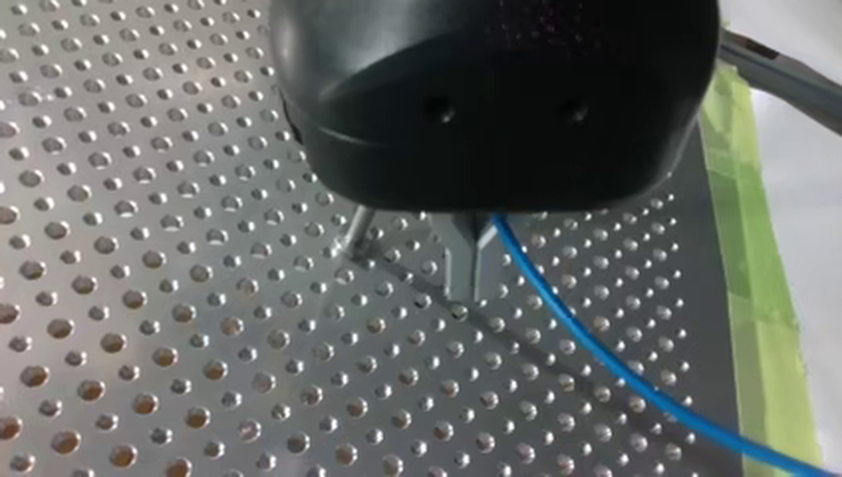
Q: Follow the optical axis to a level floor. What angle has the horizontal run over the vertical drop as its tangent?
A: approximately 37°
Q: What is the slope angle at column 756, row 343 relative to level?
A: approximately 1°
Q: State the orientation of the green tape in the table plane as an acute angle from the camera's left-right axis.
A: approximately 80°
